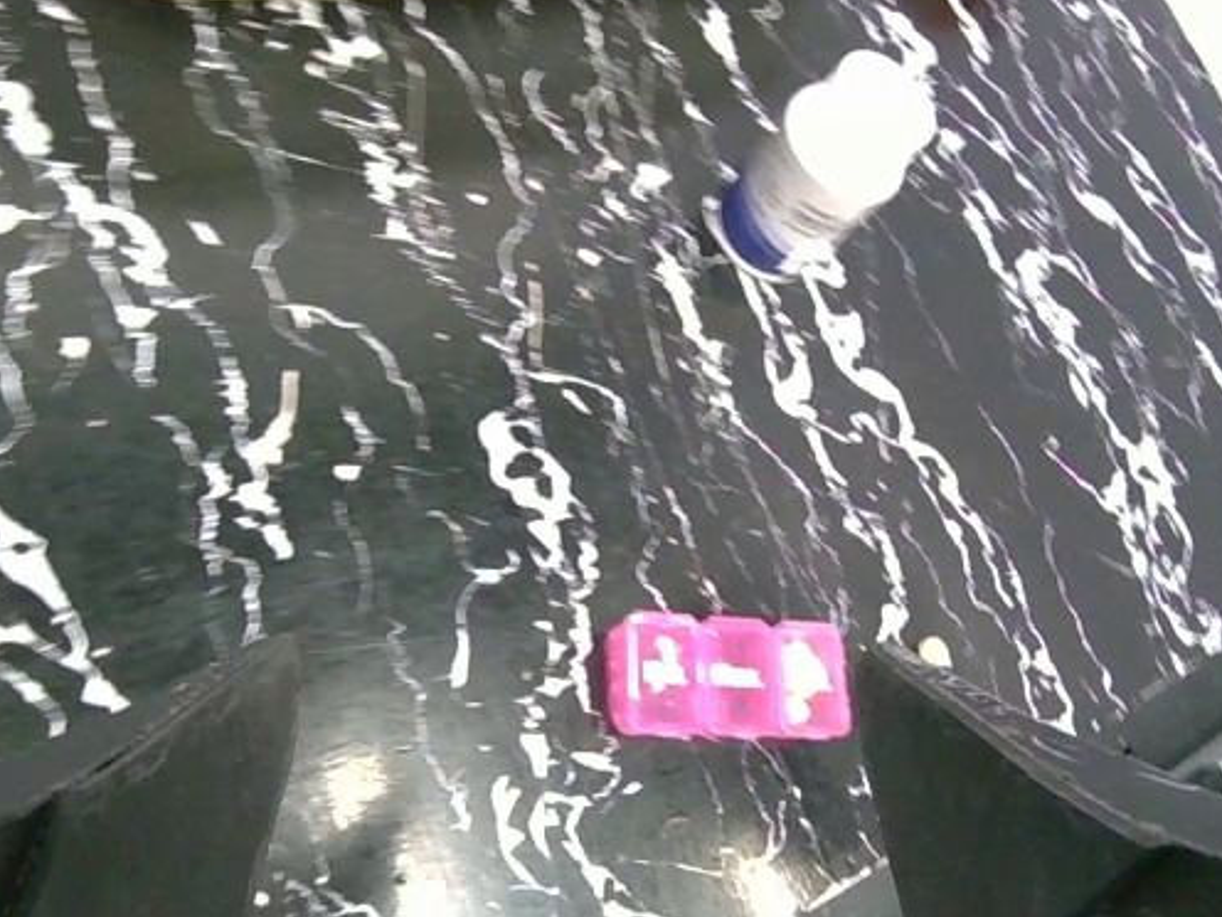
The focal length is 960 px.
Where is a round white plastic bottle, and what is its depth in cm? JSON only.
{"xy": [843, 149], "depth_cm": 35.1}
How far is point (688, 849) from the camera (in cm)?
32.3
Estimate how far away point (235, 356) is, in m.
0.313
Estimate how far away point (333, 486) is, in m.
0.313
